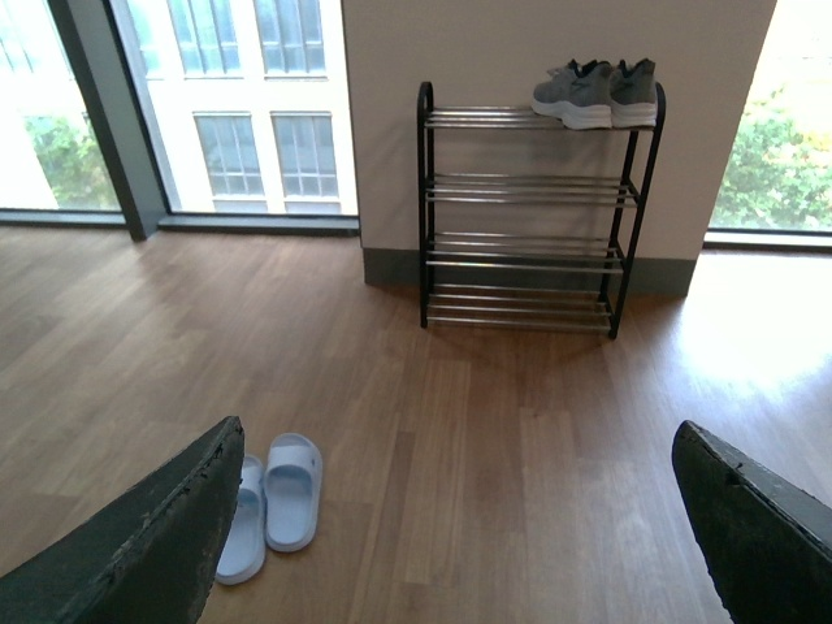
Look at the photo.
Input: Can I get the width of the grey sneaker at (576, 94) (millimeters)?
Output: About 144 millimeters across.
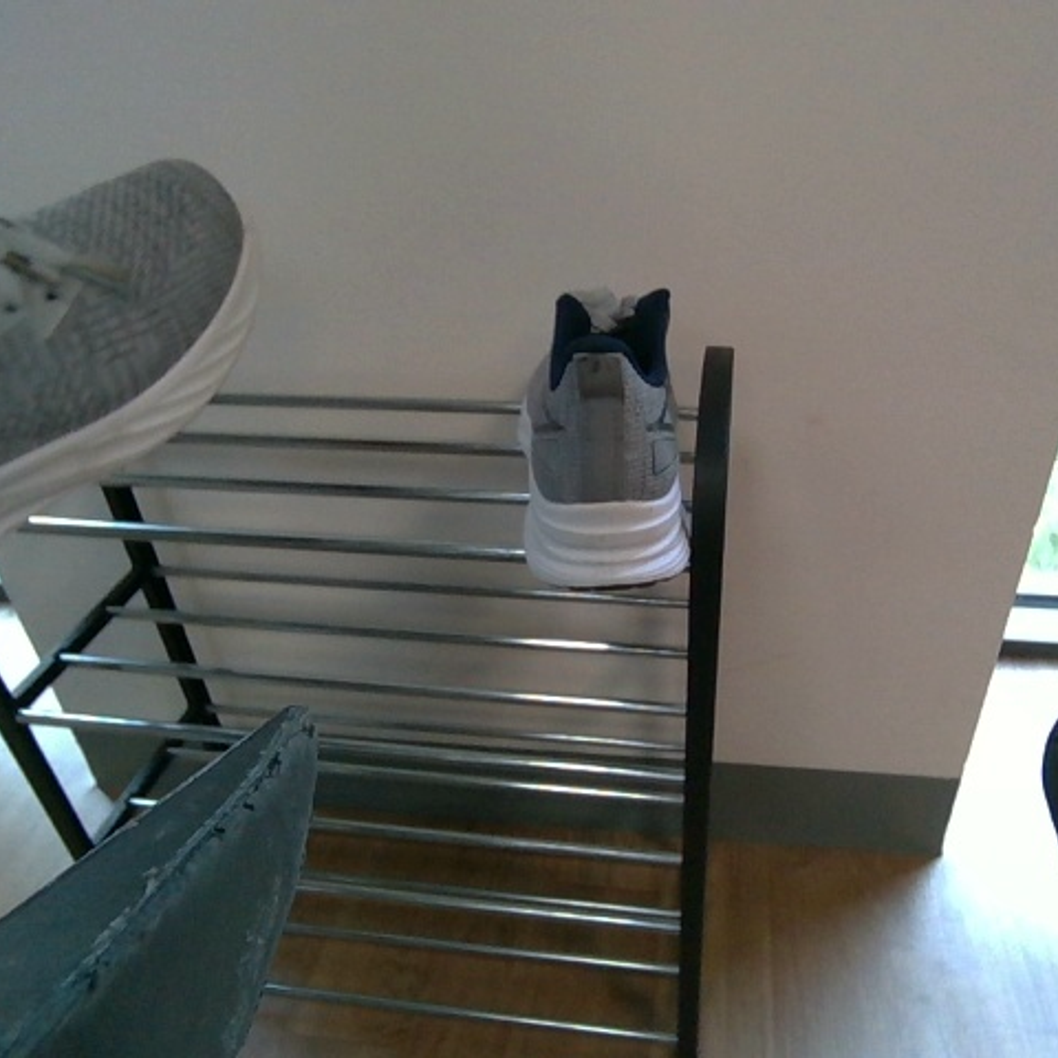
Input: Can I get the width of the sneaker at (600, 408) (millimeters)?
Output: About 76 millimeters across.
